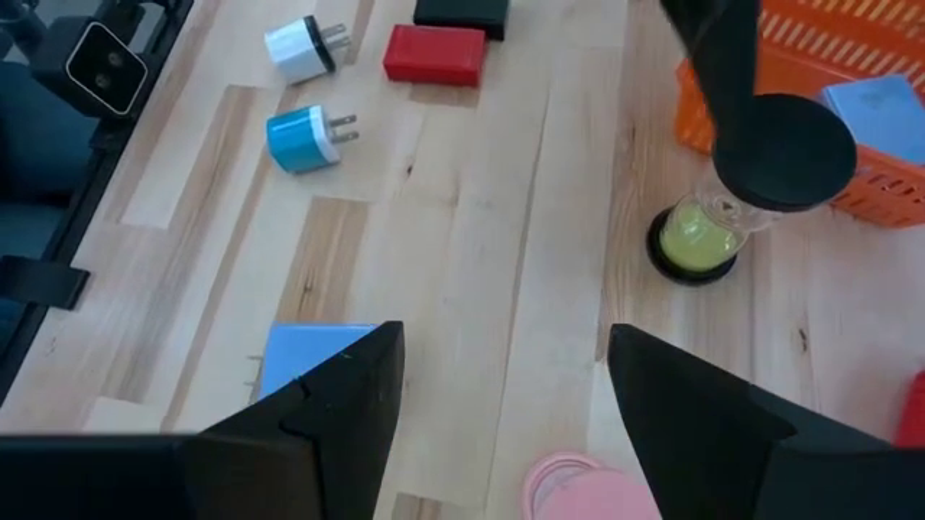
1. Find the gripper displacement, left-right and up-down in the camera view, that aligns it with the light-blue block at x=304, y=345. Use mm.
89 millimetres left, 64 millimetres down
2. Find the gripper displacement, left-right and up-down in the camera view, that aligns it with the red rectangle at x=435, y=55. Use mm.
28 millimetres left, 75 millimetres up
3. Find the gripper displacement, left-right and up-down in the camera view, that aligns it with the orange basket at x=833, y=41. Use mm.
207 millimetres right, 82 millimetres up
4. What's the approach-axis offset to the orange basket at x=833, y=41 from the fingertips? Use mm.
about 207 millimetres
5. What's the along-axis gap between the gripper tips and the red rectangle at x=435, y=55? Use mm.
about 228 millimetres
